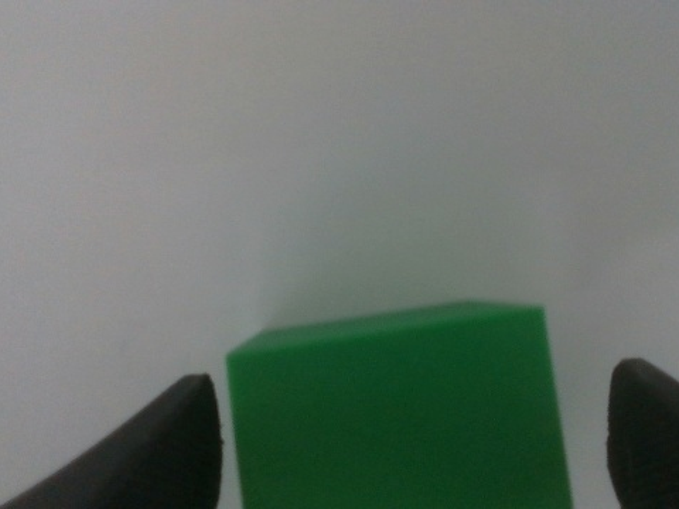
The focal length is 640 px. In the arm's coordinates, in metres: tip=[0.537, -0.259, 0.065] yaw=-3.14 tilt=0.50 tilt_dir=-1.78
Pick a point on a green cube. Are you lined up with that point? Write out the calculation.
Green cube: pixel (399, 414)
Where the gripper would land: (425, 411)
Error right in the picture ~ -0.006 m
Error up in the picture ~ 0.001 m
Picture right, in the arm's axes = (cos(yaw), sin(yaw)) = (cos(-3.14), sin(-3.14)) = (-1.000, -0.002)
Picture up, in the arm's axes = (-sin(yaw), cos(yaw)) = (0.002, -1.000)
Move = error right * picture right + error up * picture up = -0.006 * (-1.000, -0.002) + 0.001 * (0.002, -1.000) = (0.006, -0.001) m
Target = tip + move = (0.537, -0.259) + (0.006, -0.001) = (0.543, -0.260) m
Distance to move = sqrt(0.006**2 + (-0.001)**2) = 0.006 m
Lined up (within 0.02 m)? 0.006 < 0.02, so yes
